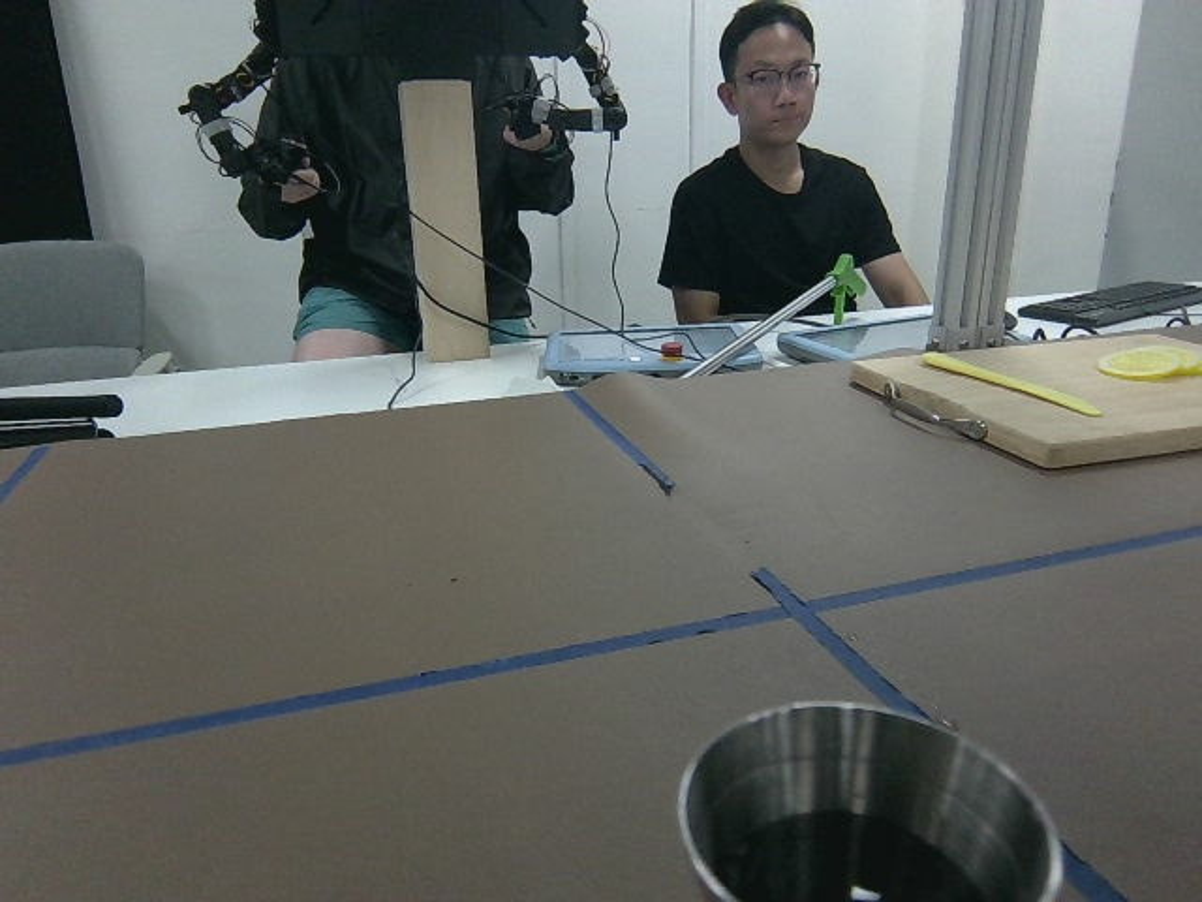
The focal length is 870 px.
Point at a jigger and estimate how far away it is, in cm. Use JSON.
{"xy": [870, 808], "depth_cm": 18.2}
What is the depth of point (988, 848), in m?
0.162
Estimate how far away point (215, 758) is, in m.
0.310
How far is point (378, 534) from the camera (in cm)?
48.6
